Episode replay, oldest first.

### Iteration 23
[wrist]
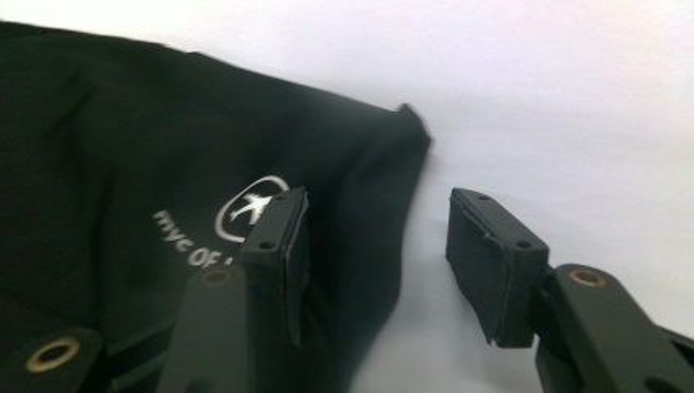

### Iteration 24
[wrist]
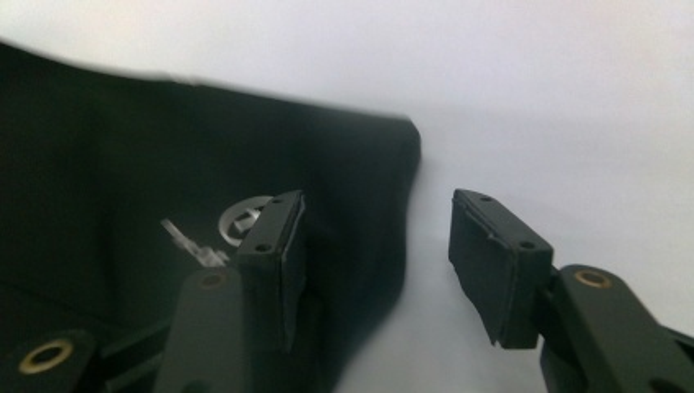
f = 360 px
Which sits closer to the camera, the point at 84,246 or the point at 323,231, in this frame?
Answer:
point at 323,231
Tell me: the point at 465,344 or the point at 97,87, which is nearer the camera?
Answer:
point at 465,344
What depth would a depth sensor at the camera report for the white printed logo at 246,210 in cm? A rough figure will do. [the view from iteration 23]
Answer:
12
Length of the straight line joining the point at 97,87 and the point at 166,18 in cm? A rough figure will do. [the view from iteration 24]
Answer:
7
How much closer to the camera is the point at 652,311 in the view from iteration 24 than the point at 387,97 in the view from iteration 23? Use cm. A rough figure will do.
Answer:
5
